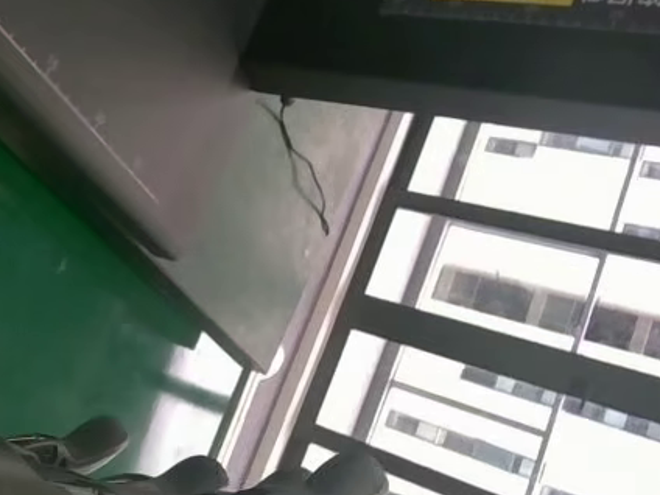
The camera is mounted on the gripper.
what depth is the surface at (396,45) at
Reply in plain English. The z-distance from the camera to the surface at (396,45) is 493 millimeters.
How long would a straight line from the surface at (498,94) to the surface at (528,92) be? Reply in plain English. The surface at (528,92) lies at a distance from the surface at (498,94) of about 17 millimeters.
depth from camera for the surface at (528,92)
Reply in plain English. The z-distance from the camera to the surface at (528,92) is 457 millimeters.
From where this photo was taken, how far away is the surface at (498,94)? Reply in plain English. Judging by eye, the surface at (498,94) is 462 millimeters from the camera.
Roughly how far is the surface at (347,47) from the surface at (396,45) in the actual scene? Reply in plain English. A string stretched from the surface at (347,47) to the surface at (396,45) would measure 34 millimeters.
